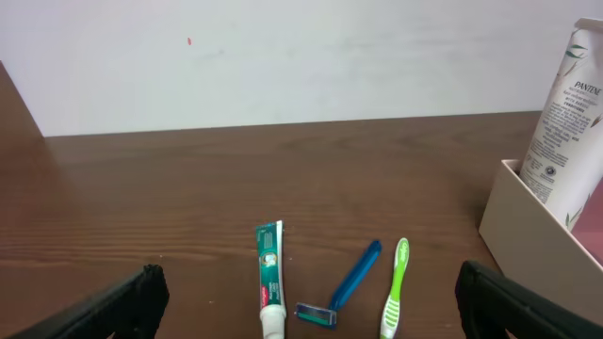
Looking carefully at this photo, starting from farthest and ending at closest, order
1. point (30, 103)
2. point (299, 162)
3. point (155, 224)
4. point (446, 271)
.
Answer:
point (30, 103) > point (299, 162) > point (155, 224) > point (446, 271)

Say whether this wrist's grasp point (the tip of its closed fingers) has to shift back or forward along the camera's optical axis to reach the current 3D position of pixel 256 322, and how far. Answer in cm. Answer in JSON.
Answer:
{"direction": "forward", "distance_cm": 16.6}

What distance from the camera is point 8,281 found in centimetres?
31.2

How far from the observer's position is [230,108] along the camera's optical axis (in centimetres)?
60.0

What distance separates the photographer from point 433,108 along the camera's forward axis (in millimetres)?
601

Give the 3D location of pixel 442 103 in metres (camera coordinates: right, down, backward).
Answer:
(0.270, -0.131, -0.595)

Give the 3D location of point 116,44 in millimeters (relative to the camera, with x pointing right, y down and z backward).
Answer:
(-329, -220, -531)

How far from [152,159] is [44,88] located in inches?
10.89

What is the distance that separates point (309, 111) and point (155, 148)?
0.968 ft

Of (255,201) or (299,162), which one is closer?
(255,201)

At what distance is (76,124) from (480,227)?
0.731 metres

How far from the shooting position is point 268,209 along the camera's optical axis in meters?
0.391

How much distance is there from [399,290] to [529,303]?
0.730 feet

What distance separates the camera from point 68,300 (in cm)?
28.8

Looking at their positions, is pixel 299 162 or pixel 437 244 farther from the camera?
pixel 299 162

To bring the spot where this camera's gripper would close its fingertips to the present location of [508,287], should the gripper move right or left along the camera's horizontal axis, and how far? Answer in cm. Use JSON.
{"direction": "right", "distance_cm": 5.3}

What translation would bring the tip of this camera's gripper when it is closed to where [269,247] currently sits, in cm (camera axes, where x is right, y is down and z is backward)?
(-3.4, 4.5, -21.7)

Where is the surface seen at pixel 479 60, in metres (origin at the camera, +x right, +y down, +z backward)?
(0.317, -0.198, -0.549)

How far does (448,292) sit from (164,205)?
1.152ft

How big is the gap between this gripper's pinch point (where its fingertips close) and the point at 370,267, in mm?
228

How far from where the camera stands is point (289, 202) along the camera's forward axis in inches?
15.77

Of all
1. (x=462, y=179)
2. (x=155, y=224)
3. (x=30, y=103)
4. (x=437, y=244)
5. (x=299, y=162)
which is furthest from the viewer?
(x=30, y=103)

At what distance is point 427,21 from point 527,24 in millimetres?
172

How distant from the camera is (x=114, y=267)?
320 mm

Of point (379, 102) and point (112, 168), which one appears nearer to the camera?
point (112, 168)

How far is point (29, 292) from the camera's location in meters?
0.299

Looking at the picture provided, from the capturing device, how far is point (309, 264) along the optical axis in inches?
12.32
